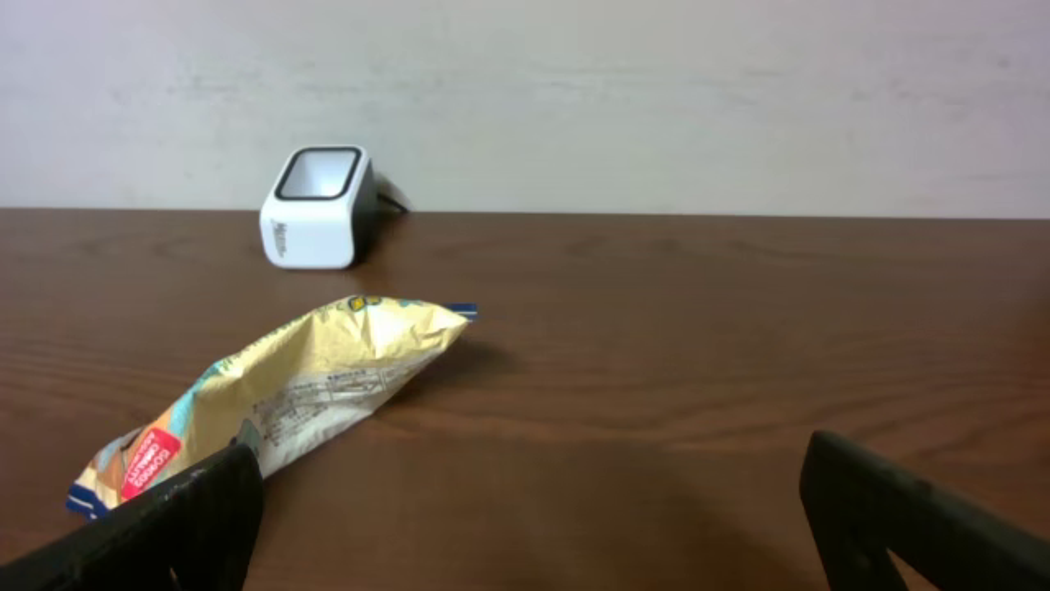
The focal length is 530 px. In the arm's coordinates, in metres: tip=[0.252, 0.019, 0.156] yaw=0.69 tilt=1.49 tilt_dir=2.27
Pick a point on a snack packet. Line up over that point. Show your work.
Snack packet: at (281, 403)
Where the gripper would land: below the picture
Offset right in the picture ≈ -0.133 m
Offset up in the picture ≈ 0.151 m
Picture right, in the arm's axes = (cos(yaw), sin(yaw)) = (cos(0.69), sin(0.69)) = (0.771, 0.637)
Picture up, in the arm's axes = (-sin(yaw), cos(yaw)) = (-0.637, 0.771)
Move = offset right × picture right + offset up × picture up = -0.133 × (0.771, 0.637) + 0.151 × (-0.637, 0.771) = (-0.199, 0.032) m
Target = tip + move = (0.252, 0.019) + (-0.199, 0.032) = (0.053, 0.051) m
Distance to move = √((-0.199)² + 0.032²) = 0.202 m
Lined up already (within 0.02 m)? 0.202 ≥ 0.02, so no
